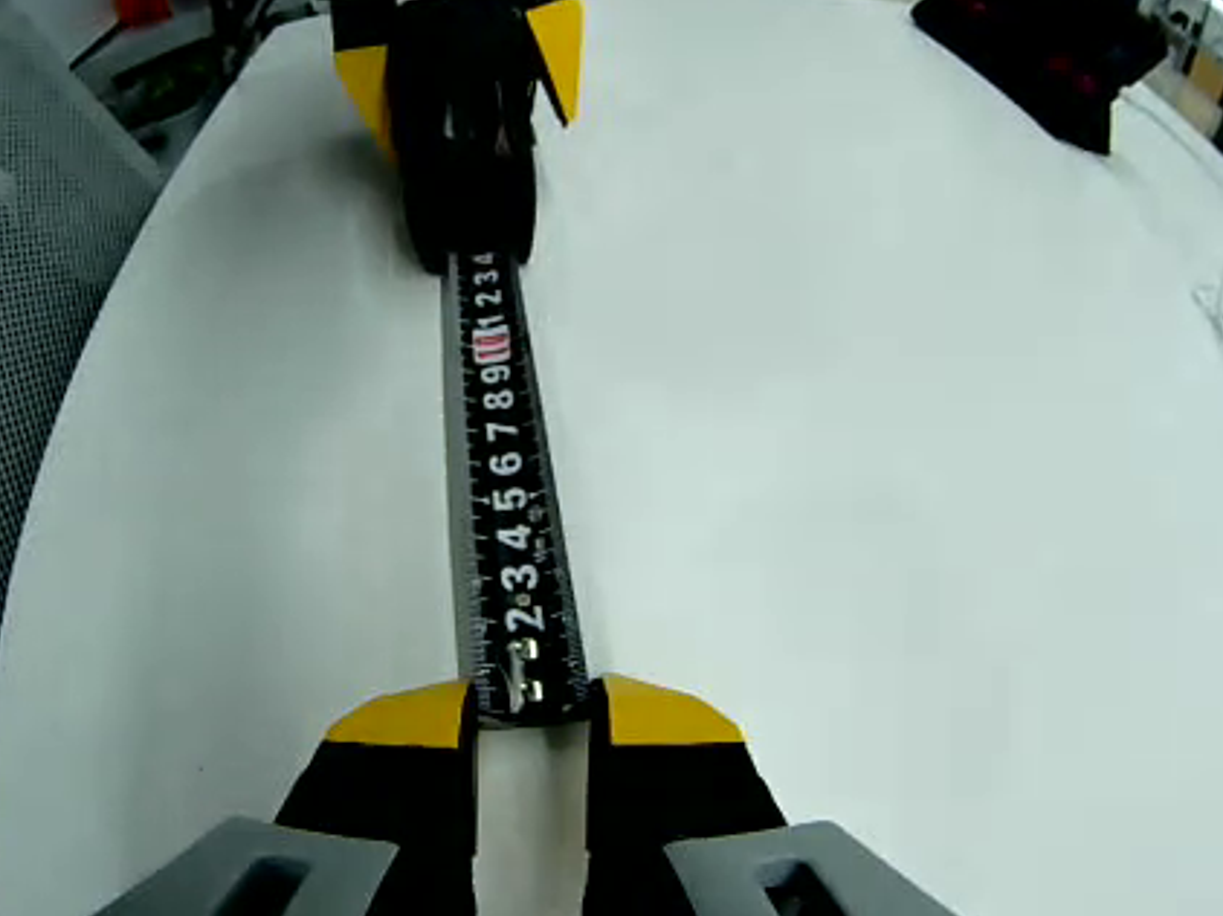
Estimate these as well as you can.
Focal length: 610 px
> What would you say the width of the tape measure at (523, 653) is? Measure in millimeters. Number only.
24
